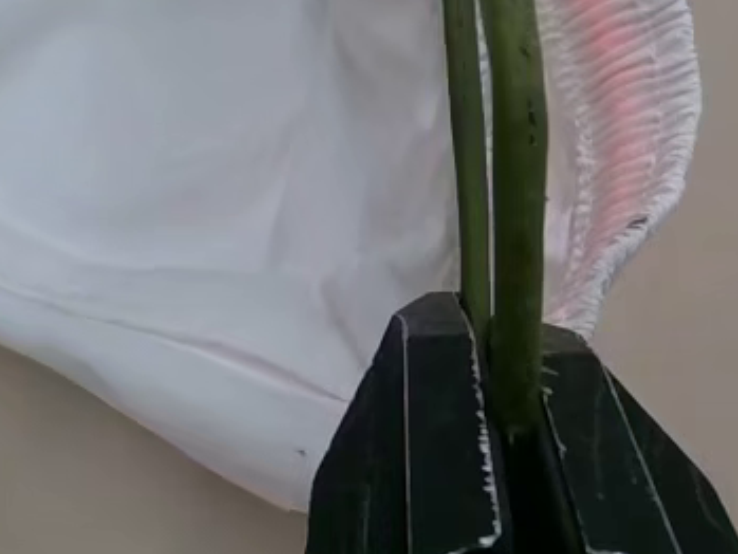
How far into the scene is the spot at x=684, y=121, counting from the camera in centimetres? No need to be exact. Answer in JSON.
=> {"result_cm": 11}
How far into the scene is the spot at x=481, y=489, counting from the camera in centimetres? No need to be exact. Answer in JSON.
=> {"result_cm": 6}
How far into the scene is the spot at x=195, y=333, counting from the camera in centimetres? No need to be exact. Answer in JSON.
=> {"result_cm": 19}
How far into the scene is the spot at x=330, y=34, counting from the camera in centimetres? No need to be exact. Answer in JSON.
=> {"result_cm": 23}
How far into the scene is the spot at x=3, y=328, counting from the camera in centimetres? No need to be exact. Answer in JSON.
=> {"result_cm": 19}
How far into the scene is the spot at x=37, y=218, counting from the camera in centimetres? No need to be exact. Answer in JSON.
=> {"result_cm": 20}
